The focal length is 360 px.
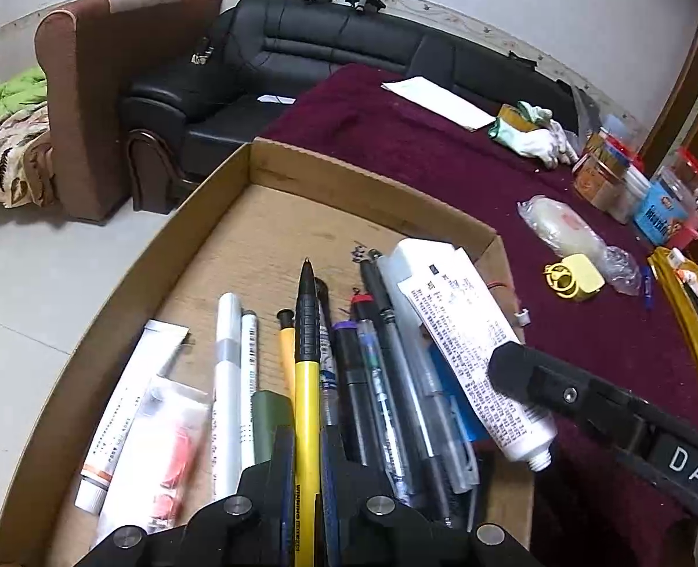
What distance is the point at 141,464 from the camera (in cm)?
11.4

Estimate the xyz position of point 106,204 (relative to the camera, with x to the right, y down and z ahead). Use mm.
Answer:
(-928, -352, 1144)

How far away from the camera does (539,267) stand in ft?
1.070

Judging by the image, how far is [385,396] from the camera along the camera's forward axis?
0.511ft

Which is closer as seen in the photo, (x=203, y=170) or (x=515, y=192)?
(x=515, y=192)

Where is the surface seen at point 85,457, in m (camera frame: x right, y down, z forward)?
(-0.118, 0.074, 0.113)

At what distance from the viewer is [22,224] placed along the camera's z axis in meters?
1.076

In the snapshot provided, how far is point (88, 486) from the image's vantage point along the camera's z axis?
9.6 centimetres

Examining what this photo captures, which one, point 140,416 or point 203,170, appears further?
point 203,170

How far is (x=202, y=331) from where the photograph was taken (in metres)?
0.173

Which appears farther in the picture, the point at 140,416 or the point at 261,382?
the point at 261,382

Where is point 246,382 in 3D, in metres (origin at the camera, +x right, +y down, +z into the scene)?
(-0.047, 0.044, 0.153)

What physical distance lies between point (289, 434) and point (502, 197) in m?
0.399

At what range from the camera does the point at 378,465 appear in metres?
0.134

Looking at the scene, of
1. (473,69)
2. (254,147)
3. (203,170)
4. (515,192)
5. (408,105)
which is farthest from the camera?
(473,69)

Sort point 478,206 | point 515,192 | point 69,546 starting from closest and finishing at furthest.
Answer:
point 69,546
point 478,206
point 515,192

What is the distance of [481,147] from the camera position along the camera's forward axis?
1.656 feet

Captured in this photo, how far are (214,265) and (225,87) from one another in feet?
4.324

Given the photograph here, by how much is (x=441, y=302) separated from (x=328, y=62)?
4.911ft

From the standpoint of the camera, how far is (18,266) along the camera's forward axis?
3.127 feet

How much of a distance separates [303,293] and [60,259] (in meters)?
1.383

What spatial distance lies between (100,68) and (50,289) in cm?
79.7

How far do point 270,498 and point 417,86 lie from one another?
2.403 ft
